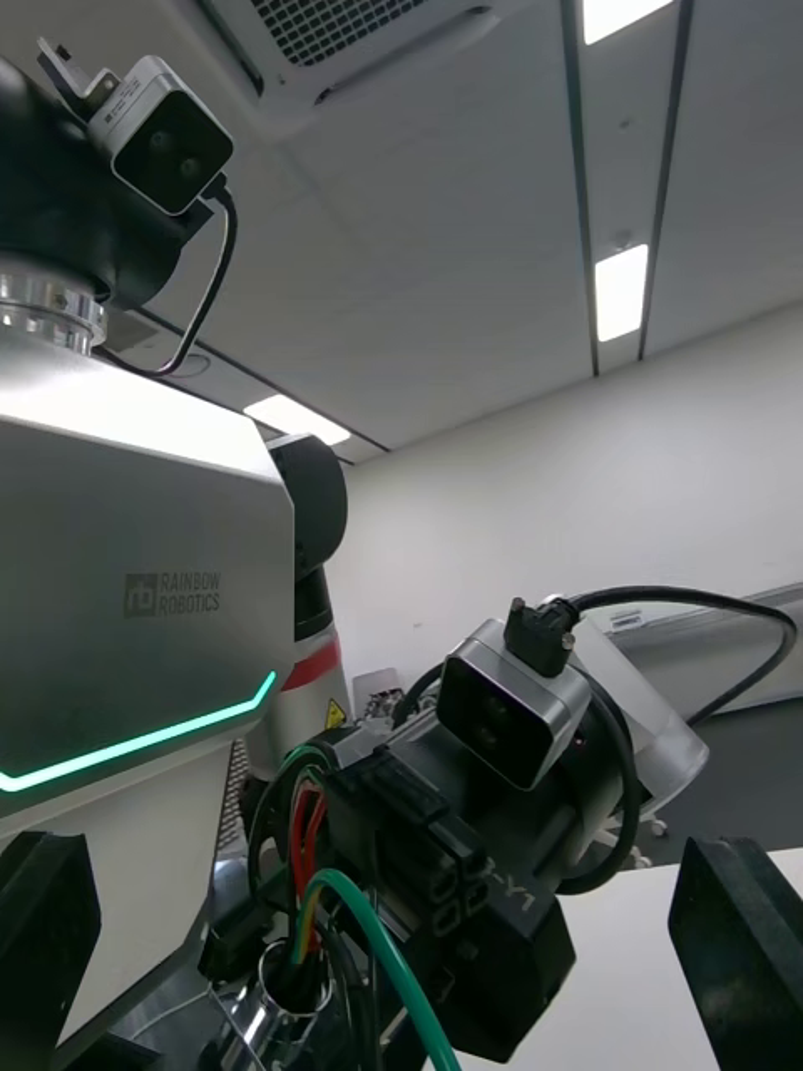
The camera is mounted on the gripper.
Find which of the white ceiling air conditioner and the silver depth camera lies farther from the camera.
The white ceiling air conditioner.
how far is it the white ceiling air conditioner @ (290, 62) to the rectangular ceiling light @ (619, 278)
Approx. 2.705 m.
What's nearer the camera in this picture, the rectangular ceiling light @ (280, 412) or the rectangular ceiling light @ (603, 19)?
The rectangular ceiling light @ (603, 19).
